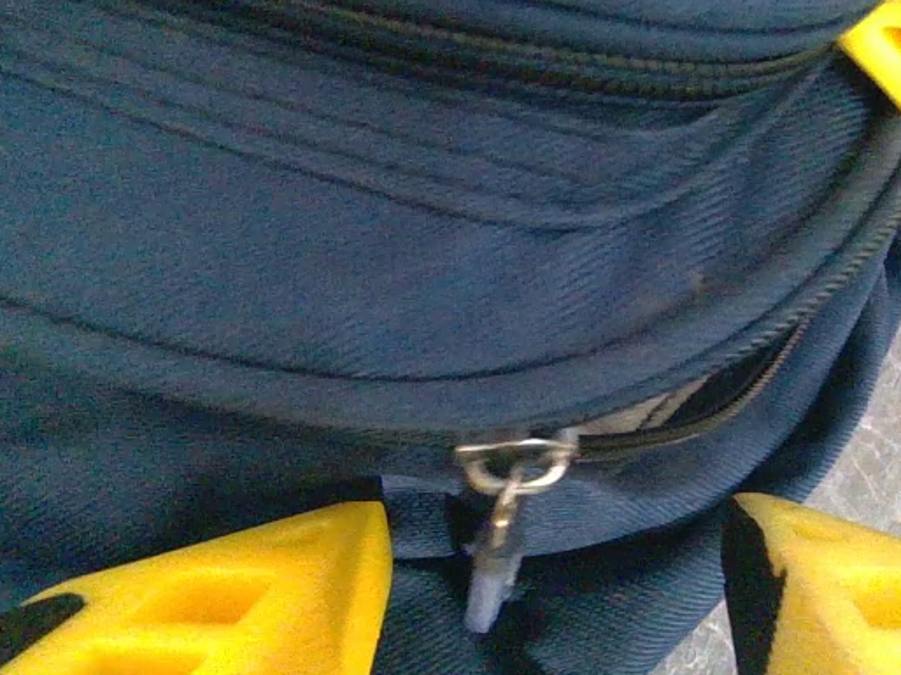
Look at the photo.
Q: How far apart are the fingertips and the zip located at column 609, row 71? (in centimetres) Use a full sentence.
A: From the end effector fingertips to the zip located at column 609, row 71 it is 6.1 cm.
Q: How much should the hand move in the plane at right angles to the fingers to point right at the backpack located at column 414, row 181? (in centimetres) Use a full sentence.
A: The horizontal and vertical correction to target the backpack is 1.4 cm to the left and 5.0 cm up.
